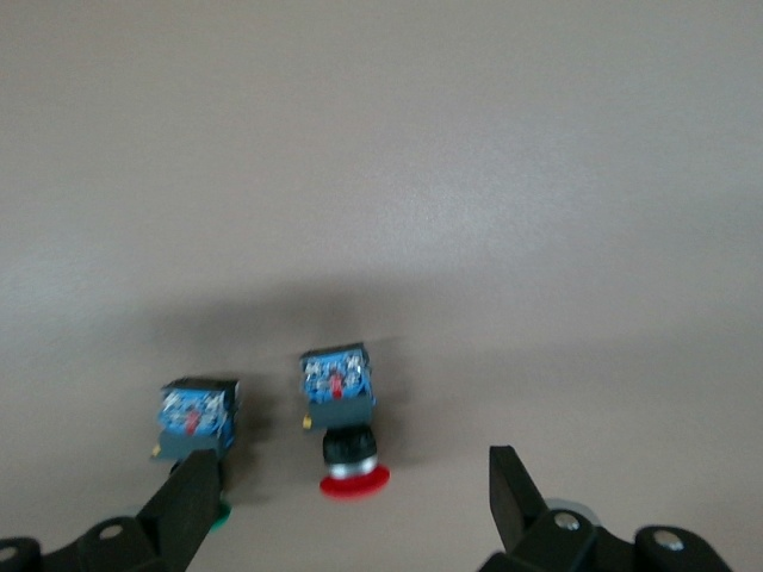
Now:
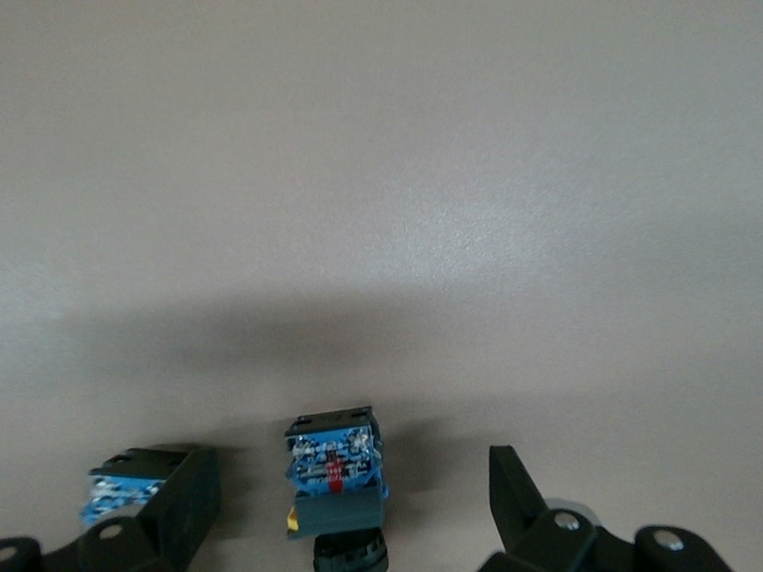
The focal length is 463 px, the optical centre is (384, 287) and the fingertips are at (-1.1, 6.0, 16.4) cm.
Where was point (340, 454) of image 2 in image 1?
[339, 372]
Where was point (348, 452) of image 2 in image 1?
[345, 370]
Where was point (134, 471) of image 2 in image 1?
[192, 386]
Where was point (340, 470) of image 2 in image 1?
[339, 383]
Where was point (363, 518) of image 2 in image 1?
[357, 416]
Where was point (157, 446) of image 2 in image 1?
[205, 375]
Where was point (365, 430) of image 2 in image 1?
[357, 354]
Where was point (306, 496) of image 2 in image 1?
[316, 403]
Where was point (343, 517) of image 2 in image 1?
[343, 416]
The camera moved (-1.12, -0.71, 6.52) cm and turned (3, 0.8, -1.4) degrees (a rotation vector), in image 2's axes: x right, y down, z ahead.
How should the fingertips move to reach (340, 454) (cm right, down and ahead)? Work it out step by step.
Same point in image 1: (339, 372)
Lens distortion: small
Without the rotation = (339, 372) rotated by (-3, -0.8, 1.4) degrees = (330, 396)
Shift in y = 396 - 454 = -58 px
Pixels from centre = 396 - 287 = 109 px
Depth = (focal length * move down - pixels from centre * move ahead) / shift = (463 * (-0.71) - 109 * 6.52) / (-58) = (-328.73 - 710.68) / (-58) = -1039.41 / (-58) = 17.9 cm
Right of the camera = (x - centre x) * depth / focal length = (340 - 384) * 17.9 / 463 = -1.7 cm
Down from the camera = (y - centre y) * depth / focal length = (454 - 287) * 17.9 / 463 = 6.5 cm
Offset = (right, down, depth) - fingertips = (-1.7, 6.5, 17.9) - (-1.1, 6.0, 16.4) = (-0.6, 0.5, 1.5) cm
Between the fingers? maybe
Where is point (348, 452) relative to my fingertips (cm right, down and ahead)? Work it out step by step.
Same point in image 1: (345, 370)
Lens distortion: small
Without the rotation = (345, 370) rotated by (-3, -0.8, 1.4) degrees = (336, 394)
Shift in y = 394 - 452 = -58 px
Pixels from centre = 394 - 287 = 107 px
Depth = (focal length * move down - pixels from centre * move ahead) / shift = (463 * (-0.71) - 107 * 6.52) / (-58) = (-328.73 - 697.64) / (-58) = -1026.37 / (-58) = 17.7 cm
Right of the camera = (x - centre x) * depth / focal length = (348 - 384) * 17.7 / 463 = -1.4 cm
Down from the camera = (y - centre y) * depth / focal length = (452 - 287) * 17.7 / 463 = 6.3 cm
Offset = (right, down, depth) - fingertips = (-1.4, 6.3, 17.7) - (-1.1, 6.0, 16.4) = (-0.3, 0.3, 1.3) cm
Between the fingers? maybe
